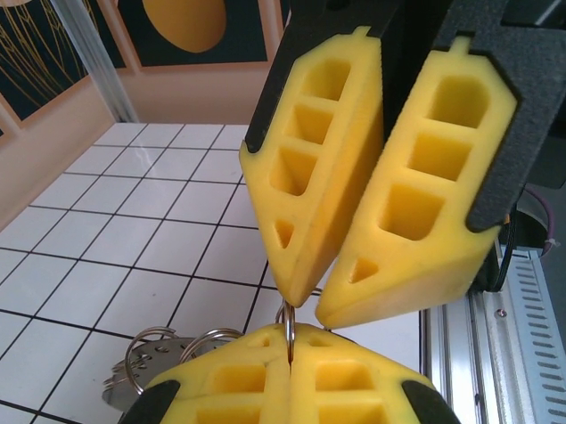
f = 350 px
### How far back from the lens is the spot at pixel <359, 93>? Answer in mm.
I'd say 80 mm.

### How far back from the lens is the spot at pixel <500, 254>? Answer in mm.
I'd say 439 mm.

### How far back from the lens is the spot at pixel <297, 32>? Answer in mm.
I'd say 90 mm.

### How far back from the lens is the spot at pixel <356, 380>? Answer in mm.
I'd say 72 mm.

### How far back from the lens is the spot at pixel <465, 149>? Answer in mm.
I'd say 68 mm.

